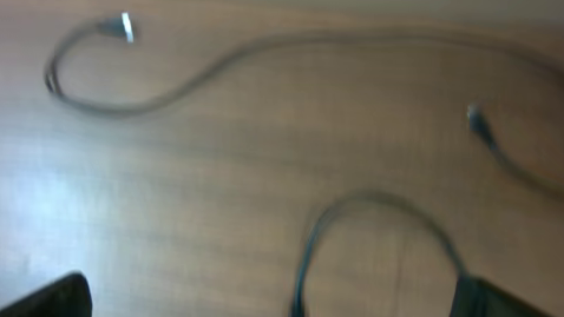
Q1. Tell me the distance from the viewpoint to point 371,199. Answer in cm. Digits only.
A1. 40.8

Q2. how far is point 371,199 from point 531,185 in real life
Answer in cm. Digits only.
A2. 17.2

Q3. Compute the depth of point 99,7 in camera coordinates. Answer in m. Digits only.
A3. 0.528

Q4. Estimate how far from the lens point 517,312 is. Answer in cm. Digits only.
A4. 7.4

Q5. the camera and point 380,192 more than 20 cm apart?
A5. yes

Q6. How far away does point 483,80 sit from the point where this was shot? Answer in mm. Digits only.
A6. 460

